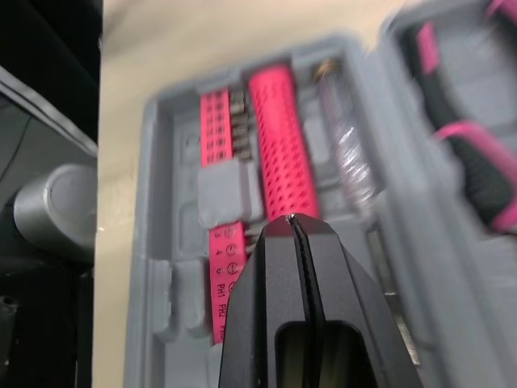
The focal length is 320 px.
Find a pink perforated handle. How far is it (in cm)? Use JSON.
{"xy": [289, 187], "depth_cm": 13.4}
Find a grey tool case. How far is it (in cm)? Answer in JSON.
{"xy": [453, 270], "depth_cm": 10.4}
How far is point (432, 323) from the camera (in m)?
0.101
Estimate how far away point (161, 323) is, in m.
0.132
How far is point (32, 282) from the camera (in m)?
0.238
